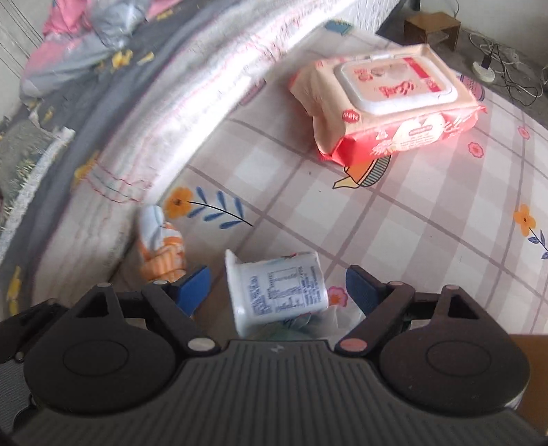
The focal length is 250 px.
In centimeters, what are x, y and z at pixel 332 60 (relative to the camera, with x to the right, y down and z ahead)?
(6.1, -16.9, 22.8)

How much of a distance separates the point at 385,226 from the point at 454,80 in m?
0.18

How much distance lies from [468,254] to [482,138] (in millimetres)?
144

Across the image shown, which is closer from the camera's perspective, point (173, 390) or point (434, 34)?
point (173, 390)

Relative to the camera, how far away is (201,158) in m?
0.28

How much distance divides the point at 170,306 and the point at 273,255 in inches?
6.26

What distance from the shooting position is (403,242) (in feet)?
0.69

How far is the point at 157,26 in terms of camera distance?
0.43 meters

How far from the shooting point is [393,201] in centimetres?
22.2

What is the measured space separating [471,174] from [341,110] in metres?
0.16

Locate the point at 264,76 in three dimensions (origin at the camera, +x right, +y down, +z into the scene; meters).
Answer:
(-0.013, -0.187, 0.296)

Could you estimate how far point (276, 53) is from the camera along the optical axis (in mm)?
289

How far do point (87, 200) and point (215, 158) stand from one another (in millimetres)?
151

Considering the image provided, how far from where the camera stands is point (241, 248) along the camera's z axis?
0.24 m

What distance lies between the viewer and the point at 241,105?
29.0 cm

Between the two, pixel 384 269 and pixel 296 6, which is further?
pixel 296 6

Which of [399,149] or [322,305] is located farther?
[399,149]

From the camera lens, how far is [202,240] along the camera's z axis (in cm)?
24.8

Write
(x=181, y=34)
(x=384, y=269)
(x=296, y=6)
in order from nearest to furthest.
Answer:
(x=384, y=269)
(x=296, y=6)
(x=181, y=34)

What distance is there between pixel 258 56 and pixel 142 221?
23.6 cm

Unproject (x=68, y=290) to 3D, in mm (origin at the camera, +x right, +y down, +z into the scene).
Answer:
(-217, 75, 205)

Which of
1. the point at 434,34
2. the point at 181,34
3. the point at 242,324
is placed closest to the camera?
the point at 242,324

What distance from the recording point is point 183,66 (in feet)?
1.01
